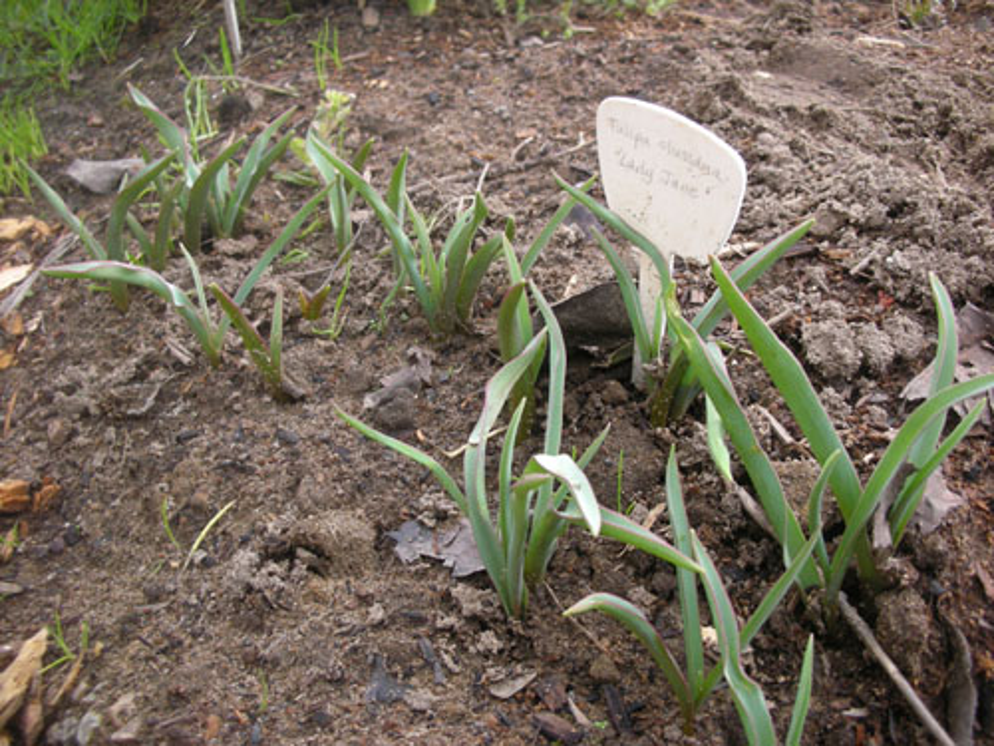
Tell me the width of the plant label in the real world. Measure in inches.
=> 2.2 inches
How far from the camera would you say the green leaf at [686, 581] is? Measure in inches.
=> 18.4 inches
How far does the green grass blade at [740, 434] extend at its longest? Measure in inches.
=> 4.5 inches
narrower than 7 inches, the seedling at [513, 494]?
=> Yes
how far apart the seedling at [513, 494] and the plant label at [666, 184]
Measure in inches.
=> 5.5 inches
